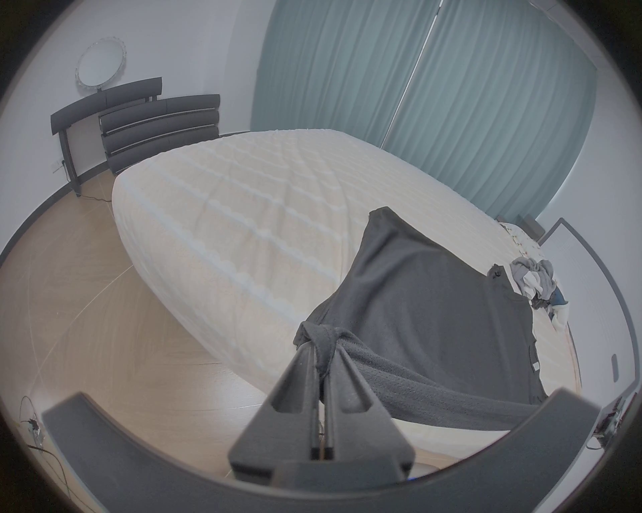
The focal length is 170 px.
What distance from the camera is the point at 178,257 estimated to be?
0.186m

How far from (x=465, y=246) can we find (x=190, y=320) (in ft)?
2.262

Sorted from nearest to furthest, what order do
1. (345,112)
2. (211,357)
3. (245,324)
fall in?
(245,324) < (211,357) < (345,112)

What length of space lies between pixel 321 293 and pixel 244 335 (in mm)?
101

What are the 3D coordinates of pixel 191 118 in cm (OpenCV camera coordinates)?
(-124.3, -133.0, 114.3)

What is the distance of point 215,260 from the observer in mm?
195

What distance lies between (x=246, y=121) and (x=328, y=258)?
2.444 m

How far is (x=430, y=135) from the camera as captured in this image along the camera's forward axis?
1.128m

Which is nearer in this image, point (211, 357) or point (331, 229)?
point (331, 229)

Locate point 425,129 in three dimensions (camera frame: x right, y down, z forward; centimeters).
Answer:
(88.8, -107.6, 111.5)

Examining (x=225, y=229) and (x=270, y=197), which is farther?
(x=270, y=197)

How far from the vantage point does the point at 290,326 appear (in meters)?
0.173

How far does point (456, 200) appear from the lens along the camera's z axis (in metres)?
0.835

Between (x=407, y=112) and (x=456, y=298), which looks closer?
(x=456, y=298)

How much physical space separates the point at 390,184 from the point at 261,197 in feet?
1.507

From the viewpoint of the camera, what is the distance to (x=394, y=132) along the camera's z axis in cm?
126.0

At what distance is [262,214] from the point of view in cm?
26.9

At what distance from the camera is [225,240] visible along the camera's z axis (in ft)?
0.709

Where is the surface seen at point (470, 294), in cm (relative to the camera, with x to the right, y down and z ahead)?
(28.8, 7.3, 26.3)

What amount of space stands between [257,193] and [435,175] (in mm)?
1669

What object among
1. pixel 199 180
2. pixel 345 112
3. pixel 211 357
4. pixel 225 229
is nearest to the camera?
pixel 225 229

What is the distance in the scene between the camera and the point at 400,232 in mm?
315

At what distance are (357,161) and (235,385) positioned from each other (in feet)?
2.913
